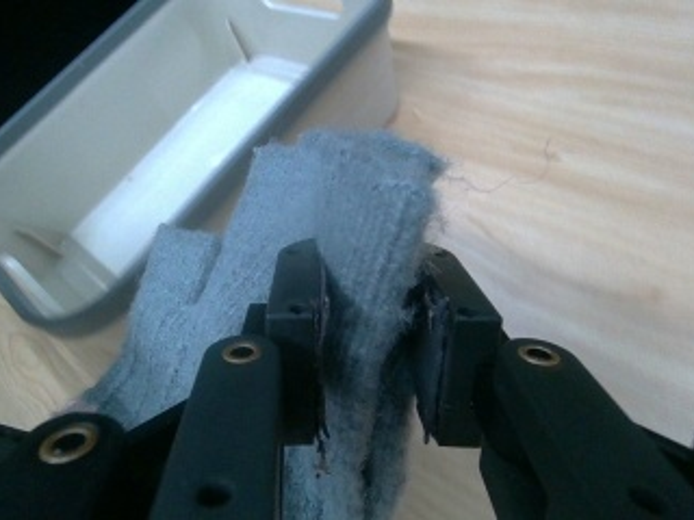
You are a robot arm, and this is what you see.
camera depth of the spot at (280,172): 14.7 cm.
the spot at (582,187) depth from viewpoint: 26.4 cm.
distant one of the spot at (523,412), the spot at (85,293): The spot at (85,293).
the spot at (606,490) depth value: 4.8 cm.
